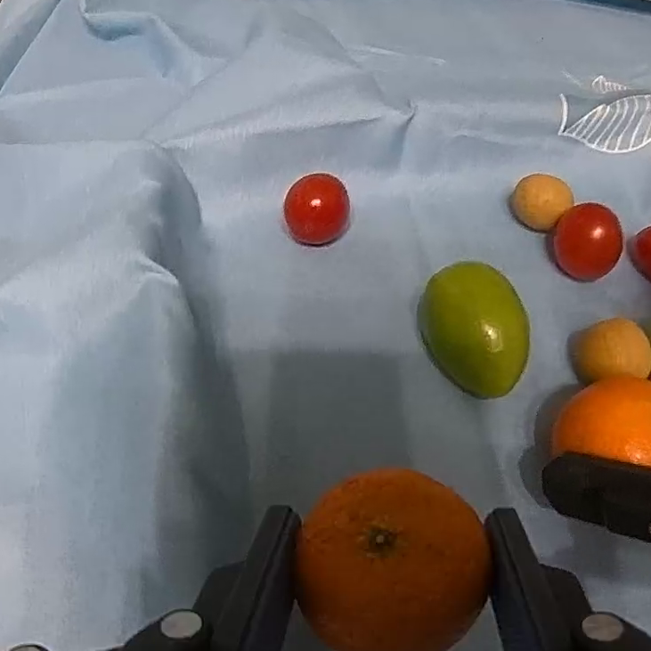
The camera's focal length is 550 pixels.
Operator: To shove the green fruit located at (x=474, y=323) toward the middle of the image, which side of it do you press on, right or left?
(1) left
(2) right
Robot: 2
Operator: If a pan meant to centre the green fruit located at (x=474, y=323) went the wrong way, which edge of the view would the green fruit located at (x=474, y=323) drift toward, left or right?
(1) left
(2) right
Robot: 2
